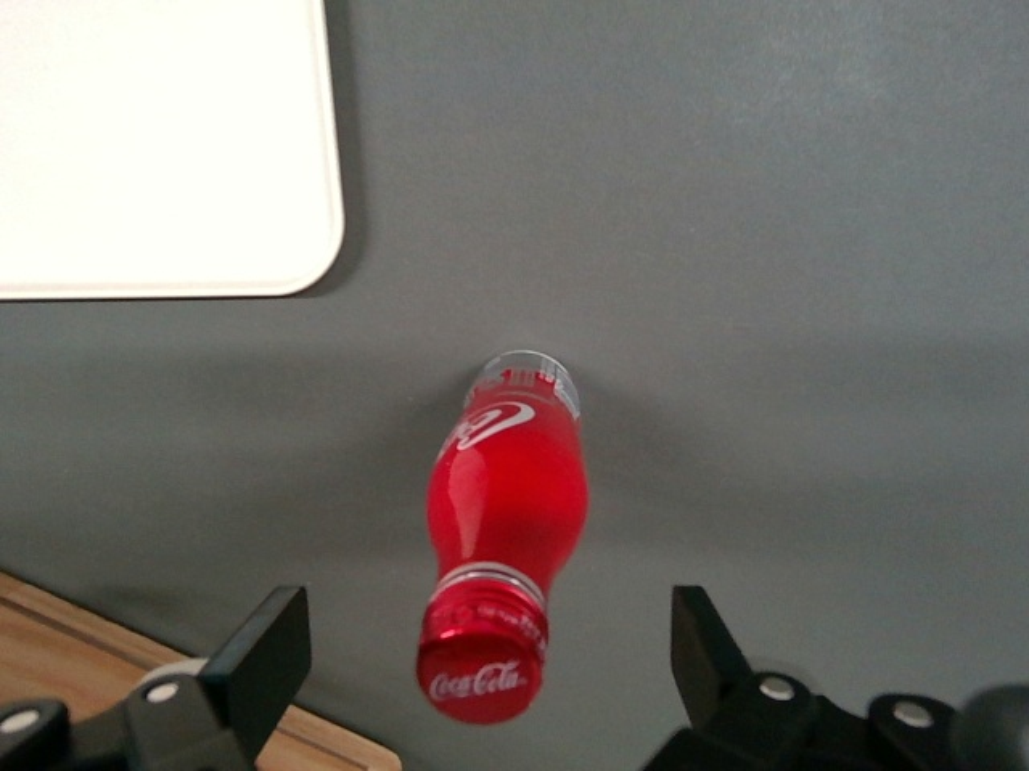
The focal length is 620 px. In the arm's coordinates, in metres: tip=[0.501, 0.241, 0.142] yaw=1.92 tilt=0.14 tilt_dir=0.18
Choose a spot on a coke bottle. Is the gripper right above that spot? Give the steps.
Coke bottle: at (502, 538)
Going straight down, the gripper lands at: (483, 598)
Error right in the picture ≈ 0.005 m
Error up in the picture ≈ 0.015 m
Picture right, in the arm's axes = (cos(yaw), sin(yaw)) = (cos(1.92), sin(1.92)) = (-0.342, 0.940)
Picture up, in the arm's axes = (-sin(yaw), cos(yaw)) = (-0.940, -0.342)
Move = error right × picture right + error up × picture up = 0.005 × (-0.342, 0.940) + 0.015 × (-0.940, -0.342) = (-0.016, 0.000) m
New position = tip + move = (0.501, 0.241) + (-0.016, 0.000) = (0.485, 0.241) m
Length of the move = √((-0.016)² + 0.000²) = 0.016 m
Lined up (within 0.02 m)? 0.016 < 0.02, so yes
